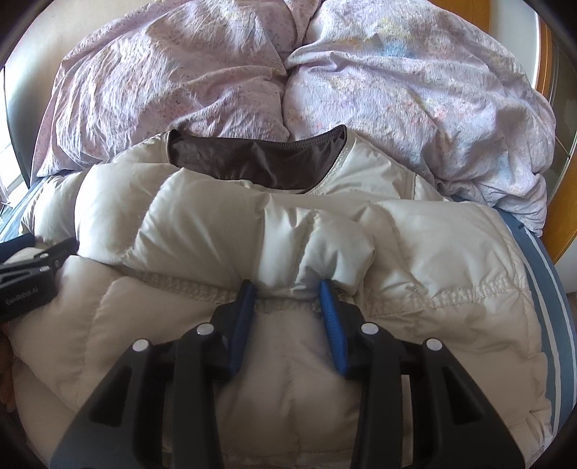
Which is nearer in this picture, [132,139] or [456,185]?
[132,139]

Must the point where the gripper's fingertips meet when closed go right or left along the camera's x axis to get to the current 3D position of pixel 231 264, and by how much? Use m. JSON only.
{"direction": "left", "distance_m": 0.030}

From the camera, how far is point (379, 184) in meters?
0.182

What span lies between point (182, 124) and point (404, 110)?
0.255m

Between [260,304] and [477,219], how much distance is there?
166mm

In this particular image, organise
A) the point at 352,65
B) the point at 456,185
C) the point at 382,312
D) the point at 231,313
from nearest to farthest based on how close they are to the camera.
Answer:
the point at 231,313
the point at 382,312
the point at 352,65
the point at 456,185

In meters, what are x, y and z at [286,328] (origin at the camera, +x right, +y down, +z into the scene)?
(0.000, 0.045, 0.101)

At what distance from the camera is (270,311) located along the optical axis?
11.1 cm

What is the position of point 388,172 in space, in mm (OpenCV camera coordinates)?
(94, -59, 185)

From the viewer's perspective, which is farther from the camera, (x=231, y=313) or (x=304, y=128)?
(x=304, y=128)

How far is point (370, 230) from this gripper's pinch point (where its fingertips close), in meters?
0.065

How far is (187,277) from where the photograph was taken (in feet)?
0.349

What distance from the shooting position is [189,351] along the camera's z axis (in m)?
0.061

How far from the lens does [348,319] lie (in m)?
0.084

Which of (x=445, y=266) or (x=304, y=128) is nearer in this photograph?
(x=445, y=266)

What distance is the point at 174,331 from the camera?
8.8cm

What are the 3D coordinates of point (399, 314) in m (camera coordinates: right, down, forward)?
(0.061, 0.043, 0.104)

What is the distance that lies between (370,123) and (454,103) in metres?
0.130

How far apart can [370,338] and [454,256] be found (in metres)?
0.091

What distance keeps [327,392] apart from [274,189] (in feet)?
0.552

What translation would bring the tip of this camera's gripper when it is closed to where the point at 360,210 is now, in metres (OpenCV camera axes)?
(0.049, -0.054, 0.016)

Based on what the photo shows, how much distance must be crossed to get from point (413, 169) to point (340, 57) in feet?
0.537

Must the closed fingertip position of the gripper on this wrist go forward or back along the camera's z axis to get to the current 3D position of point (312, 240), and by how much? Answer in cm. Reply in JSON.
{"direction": "back", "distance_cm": 2.0}

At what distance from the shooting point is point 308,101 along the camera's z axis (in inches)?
8.70

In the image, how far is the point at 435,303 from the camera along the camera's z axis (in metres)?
0.103

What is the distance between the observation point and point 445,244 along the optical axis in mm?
117

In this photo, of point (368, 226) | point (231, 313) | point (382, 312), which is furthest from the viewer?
point (368, 226)
